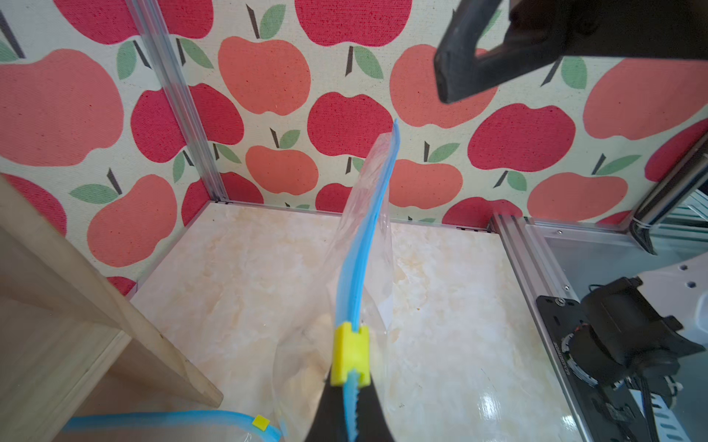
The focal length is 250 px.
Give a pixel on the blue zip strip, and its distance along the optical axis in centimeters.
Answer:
[361, 263], 9.5 centimeters

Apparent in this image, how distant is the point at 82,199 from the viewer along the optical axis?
1.289ft

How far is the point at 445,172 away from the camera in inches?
21.85

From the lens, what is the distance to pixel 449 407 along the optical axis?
0.332 metres

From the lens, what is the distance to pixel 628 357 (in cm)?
28.2

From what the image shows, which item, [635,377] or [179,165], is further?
[179,165]

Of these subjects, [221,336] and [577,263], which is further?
[577,263]

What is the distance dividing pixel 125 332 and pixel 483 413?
0.410 meters

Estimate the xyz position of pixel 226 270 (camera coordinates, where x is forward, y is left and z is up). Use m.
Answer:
(0.484, 0.239, -0.099)

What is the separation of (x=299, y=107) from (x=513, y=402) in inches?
23.05

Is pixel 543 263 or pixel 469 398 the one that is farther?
pixel 543 263

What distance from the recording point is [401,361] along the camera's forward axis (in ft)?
1.222

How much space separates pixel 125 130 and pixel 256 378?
1.516 ft

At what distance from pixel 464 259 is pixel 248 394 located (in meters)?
0.438

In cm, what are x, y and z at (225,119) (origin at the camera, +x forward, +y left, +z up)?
(56.0, 28.1, 20.6)

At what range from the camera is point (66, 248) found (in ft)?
0.476

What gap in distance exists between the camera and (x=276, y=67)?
0.474 meters

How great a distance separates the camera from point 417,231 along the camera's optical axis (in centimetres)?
56.7
